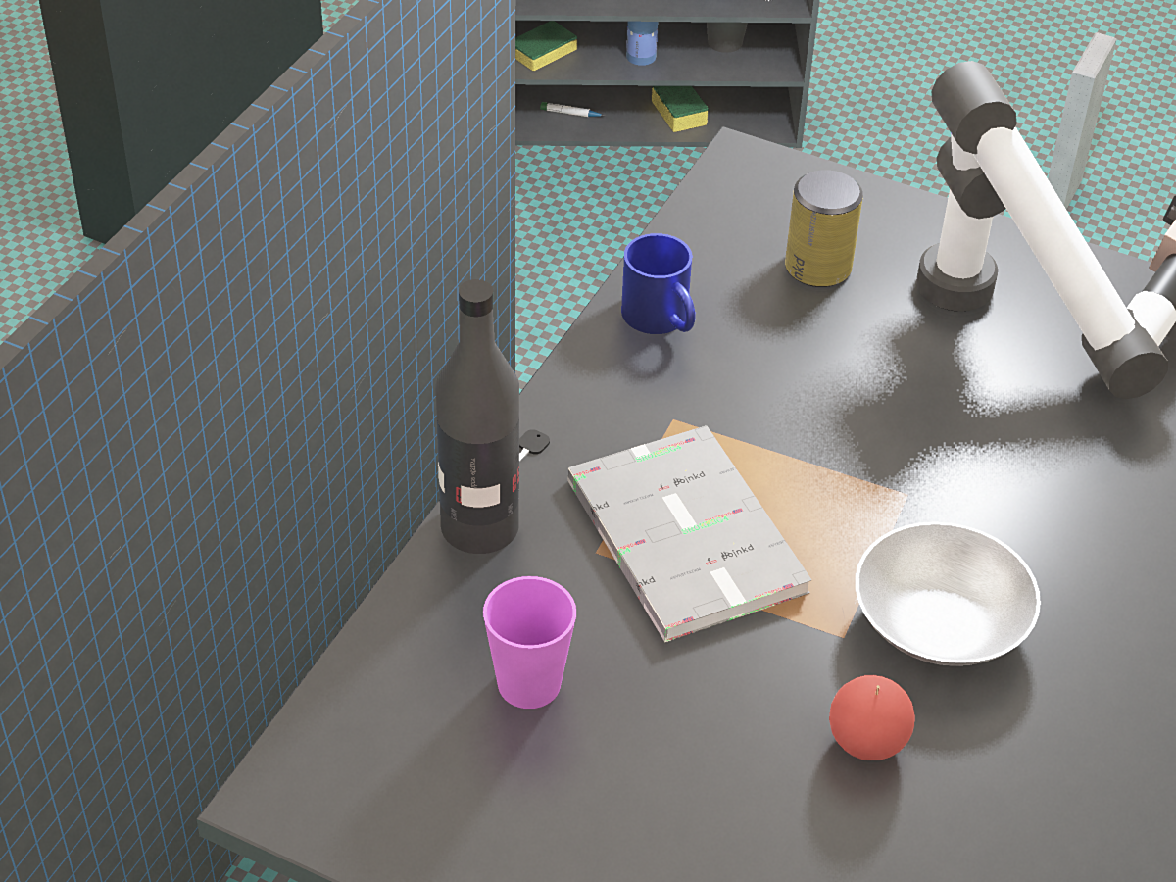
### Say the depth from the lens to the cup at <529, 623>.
The depth is 6.1 feet.

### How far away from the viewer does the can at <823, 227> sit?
Depth: 7.2 feet.

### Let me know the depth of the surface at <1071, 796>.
Close to 5.9 feet.

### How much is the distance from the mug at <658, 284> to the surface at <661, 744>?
roughly 1.8 feet

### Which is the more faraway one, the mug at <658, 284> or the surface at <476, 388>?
That would be the mug at <658, 284>.

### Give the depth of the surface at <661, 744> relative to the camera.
Estimated at 6.0 feet.

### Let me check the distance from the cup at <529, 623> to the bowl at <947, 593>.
It's about 1.3 feet.

